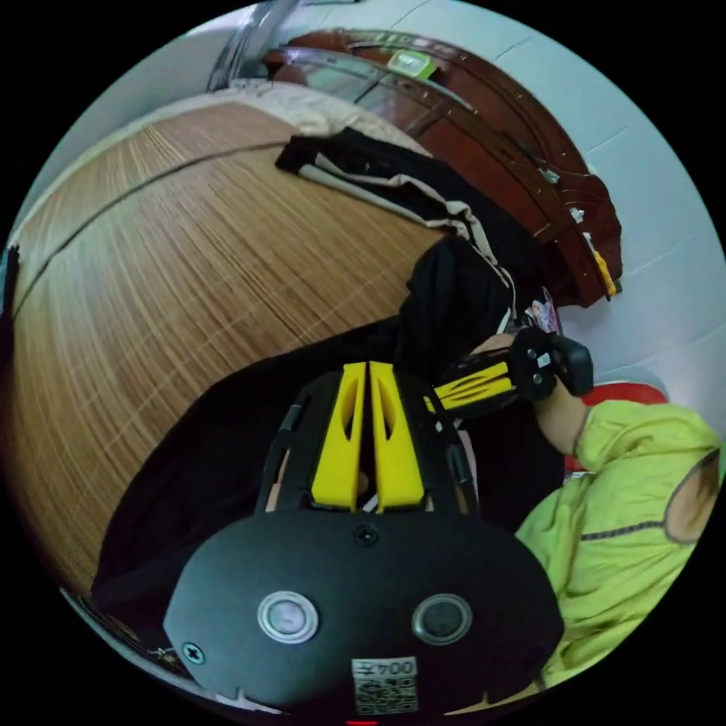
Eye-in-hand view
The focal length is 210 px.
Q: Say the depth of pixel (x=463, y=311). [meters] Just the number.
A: 0.376
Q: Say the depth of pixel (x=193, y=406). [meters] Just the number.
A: 0.192
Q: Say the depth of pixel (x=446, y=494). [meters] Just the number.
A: 0.060
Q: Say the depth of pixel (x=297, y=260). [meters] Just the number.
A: 0.295
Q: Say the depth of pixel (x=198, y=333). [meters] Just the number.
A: 0.213
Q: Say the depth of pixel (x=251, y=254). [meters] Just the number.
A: 0.265
